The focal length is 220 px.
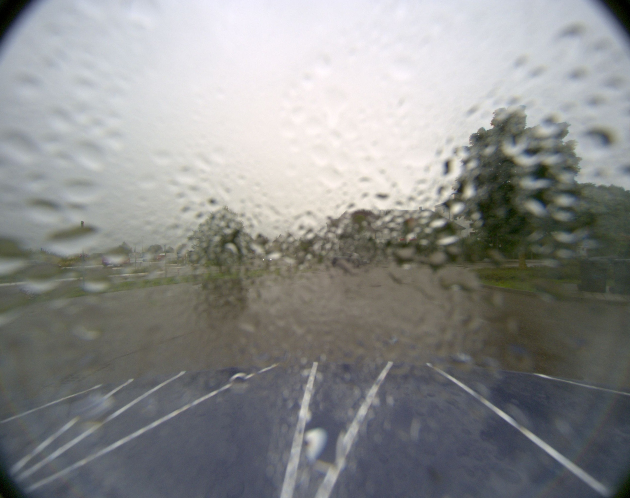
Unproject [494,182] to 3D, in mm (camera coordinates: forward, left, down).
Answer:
(9101, -7345, -2822)

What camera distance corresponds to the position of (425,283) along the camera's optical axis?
10.1 meters

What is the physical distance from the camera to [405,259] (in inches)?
1267

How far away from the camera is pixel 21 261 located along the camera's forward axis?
31.3m

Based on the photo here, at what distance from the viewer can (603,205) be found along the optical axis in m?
16.1

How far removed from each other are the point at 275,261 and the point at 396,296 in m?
35.9

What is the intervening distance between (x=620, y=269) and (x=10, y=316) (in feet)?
53.3

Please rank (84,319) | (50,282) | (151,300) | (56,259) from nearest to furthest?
(84,319) < (151,300) < (50,282) < (56,259)

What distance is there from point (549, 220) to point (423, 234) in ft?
86.3

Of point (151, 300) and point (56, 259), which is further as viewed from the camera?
point (56, 259)

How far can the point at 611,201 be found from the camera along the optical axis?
1606 cm

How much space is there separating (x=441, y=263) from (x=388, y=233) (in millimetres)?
25264

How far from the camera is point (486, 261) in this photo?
1134 inches

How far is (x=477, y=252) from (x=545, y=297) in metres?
27.3

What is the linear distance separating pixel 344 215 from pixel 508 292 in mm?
52387

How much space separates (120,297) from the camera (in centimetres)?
837

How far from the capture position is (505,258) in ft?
106

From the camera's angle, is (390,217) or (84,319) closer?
(84,319)

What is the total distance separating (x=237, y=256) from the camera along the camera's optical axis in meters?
18.9

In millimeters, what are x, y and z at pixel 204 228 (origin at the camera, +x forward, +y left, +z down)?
(16897, 8541, -1709)

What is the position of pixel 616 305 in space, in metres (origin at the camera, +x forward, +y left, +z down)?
(5.27, -7.15, 1.29)

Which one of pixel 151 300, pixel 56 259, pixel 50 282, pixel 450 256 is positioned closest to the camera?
pixel 151 300

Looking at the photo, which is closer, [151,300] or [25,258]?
[151,300]
